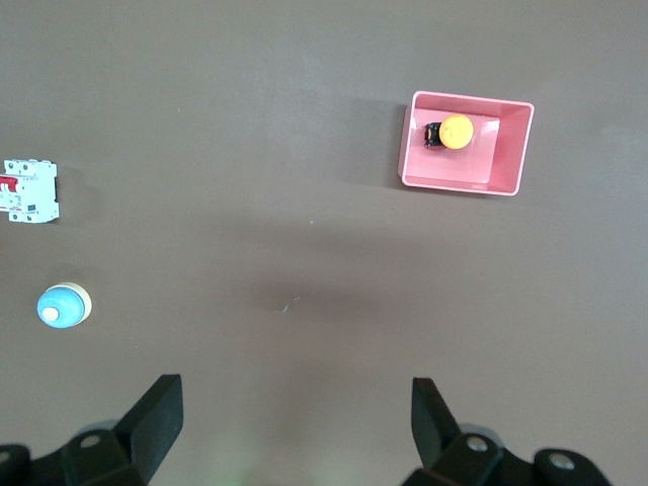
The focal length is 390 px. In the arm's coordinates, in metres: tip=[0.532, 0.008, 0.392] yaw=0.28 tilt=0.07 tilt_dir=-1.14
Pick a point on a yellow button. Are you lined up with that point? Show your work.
Yellow button: pixel (456, 132)
Spot straight below the gripper: (312, 234)
Error right in the picture ≈ 0.168 m
Error up in the picture ≈ 0.130 m
Picture right, in the arm's axes = (cos(yaw), sin(yaw)) = (cos(0.28), sin(0.28)) = (0.961, 0.276)
Picture up, in the arm's axes = (-sin(yaw), cos(yaw)) = (-0.276, 0.961)
Move = error right × picture right + error up × picture up = 0.168 × (0.961, 0.276) + 0.130 × (-0.276, 0.961) = (0.126, 0.171) m
Goal = tip + move = (0.532, 0.008) + (0.126, 0.171) = (0.658, 0.179) m
Distance to move = √(0.126² + 0.171²) = 0.212 m
Lined up (within 0.02 m)? 0.212 ≥ 0.02, so no
